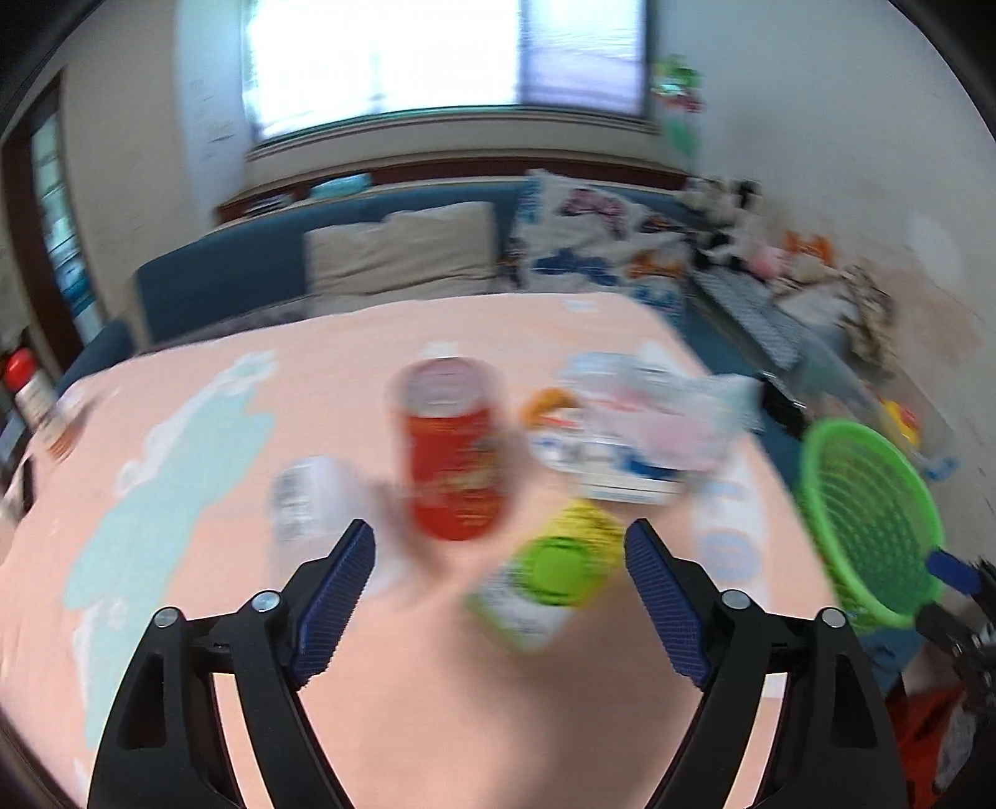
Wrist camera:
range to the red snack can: 21.8 cm
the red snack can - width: 5.6 cm
